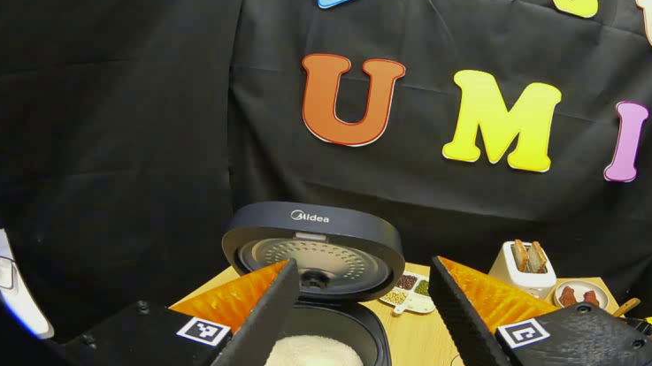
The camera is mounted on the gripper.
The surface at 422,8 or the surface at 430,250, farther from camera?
The surface at 430,250.

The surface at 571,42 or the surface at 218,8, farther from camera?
The surface at 218,8.

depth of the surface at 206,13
67.2 cm.

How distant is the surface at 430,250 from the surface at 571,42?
87.9 cm.

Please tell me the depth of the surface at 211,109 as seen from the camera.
83.5 cm.

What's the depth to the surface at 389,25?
69.7 cm.

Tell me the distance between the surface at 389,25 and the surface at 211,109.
63.2 cm.

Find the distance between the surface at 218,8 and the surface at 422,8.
64.6 cm.

